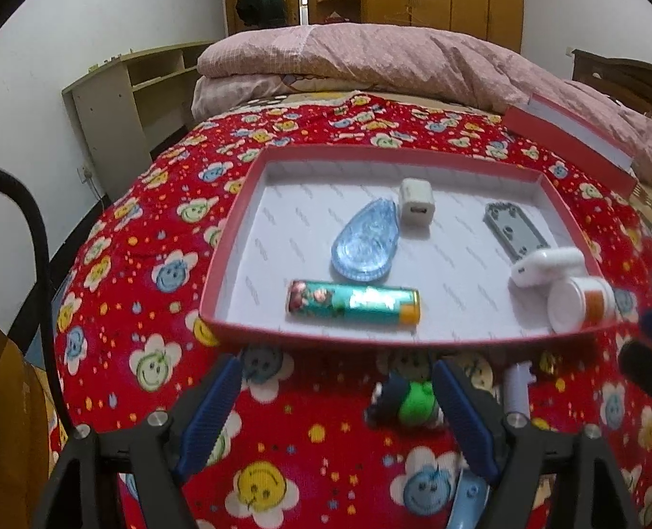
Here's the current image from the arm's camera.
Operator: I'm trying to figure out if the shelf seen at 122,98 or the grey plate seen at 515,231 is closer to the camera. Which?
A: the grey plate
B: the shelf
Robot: A
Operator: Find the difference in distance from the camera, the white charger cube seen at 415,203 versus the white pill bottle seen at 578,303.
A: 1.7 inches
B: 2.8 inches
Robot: B
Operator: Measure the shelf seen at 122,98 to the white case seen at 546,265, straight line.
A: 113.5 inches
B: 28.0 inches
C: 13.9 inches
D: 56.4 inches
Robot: D
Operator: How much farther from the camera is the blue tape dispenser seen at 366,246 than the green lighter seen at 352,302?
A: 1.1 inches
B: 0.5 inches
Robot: A
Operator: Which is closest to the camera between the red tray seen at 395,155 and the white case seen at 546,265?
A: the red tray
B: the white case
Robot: B
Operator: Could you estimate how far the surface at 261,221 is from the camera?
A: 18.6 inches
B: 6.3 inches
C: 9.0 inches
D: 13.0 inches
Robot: C
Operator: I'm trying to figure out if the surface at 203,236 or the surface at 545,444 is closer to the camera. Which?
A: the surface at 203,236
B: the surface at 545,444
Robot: B
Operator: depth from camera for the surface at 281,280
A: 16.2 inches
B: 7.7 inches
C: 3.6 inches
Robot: B
